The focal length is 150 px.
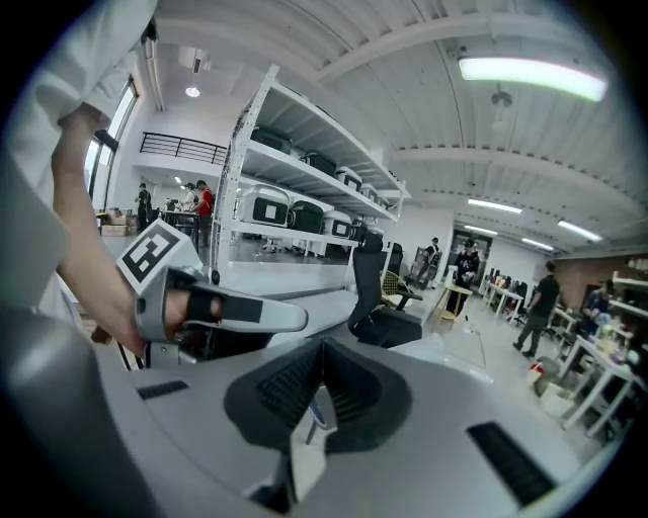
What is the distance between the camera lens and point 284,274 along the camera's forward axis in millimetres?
1277

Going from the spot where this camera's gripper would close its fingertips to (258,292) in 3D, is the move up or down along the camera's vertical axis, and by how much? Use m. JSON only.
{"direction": "down", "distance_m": 0.156}

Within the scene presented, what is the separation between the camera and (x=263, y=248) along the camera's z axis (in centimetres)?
430.9

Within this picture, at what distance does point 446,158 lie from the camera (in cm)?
184.0

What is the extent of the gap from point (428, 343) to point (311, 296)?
1791 mm

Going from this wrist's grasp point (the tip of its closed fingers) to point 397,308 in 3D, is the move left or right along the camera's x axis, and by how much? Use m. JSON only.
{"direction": "right", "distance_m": 0.675}

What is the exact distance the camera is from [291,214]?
1.14 meters

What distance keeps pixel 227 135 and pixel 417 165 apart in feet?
20.05

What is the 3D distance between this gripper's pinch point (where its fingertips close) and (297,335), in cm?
132.3

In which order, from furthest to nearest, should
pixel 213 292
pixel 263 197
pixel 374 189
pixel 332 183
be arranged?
pixel 374 189 > pixel 332 183 > pixel 263 197 > pixel 213 292

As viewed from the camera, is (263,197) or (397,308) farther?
(397,308)

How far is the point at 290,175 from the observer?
1048mm

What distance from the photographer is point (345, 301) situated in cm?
207.7

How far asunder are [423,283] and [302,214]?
458.8cm

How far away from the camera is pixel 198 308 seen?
0.11 metres

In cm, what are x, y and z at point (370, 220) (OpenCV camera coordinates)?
(68.1, -61.2, 225.3)

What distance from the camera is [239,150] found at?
23.13 inches

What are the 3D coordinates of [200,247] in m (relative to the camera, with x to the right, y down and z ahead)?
(-2.852, -0.287, 2.926)

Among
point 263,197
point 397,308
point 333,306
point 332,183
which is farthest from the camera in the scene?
point 333,306

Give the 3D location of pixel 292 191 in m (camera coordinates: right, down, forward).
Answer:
(-0.341, -0.693, 1.457)

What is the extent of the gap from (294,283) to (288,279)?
0.256 ft

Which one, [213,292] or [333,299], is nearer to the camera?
[213,292]

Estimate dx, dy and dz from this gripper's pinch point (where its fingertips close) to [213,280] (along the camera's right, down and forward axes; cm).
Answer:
(-12.9, -2.8, 5.3)

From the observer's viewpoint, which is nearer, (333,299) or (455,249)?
(333,299)

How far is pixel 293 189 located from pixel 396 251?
1.96 m

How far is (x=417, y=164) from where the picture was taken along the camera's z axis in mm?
2578

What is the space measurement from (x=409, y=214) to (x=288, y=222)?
527.9 centimetres
